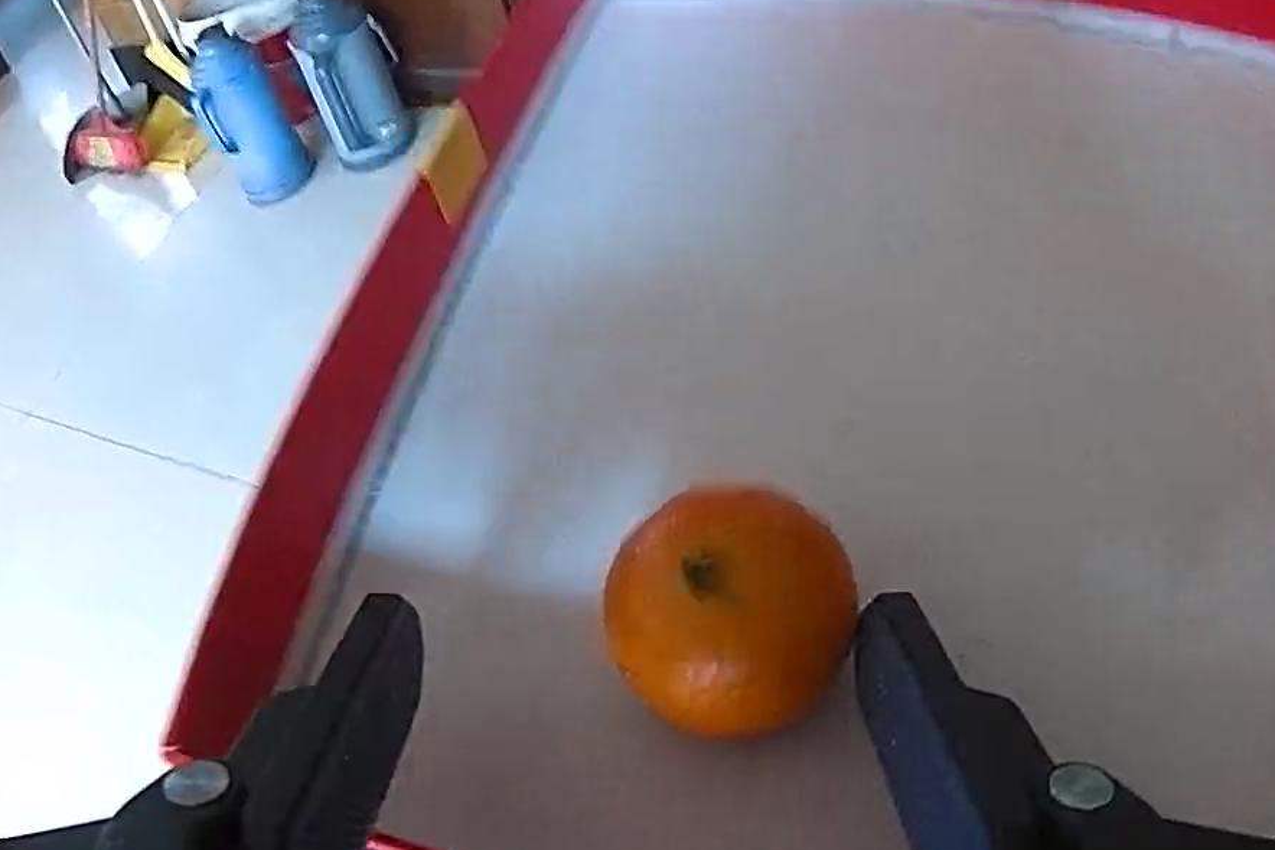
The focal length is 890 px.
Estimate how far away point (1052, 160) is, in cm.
19.0
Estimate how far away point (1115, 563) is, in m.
0.13
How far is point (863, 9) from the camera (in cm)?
23.7
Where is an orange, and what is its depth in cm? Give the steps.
Position in the image: (727, 601)
Edge pixels: (653, 709), (804, 508)
Apparent size = sqrt((804 - 653)**2 + (709 - 508)**2) = 251 px
Actual size ~ 3.2 cm
Distance = focal length * actual size / apparent size = 890 * 3.2 / 251 = 11.3 cm
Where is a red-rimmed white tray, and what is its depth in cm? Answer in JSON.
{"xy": [1000, 248], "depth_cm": 17.3}
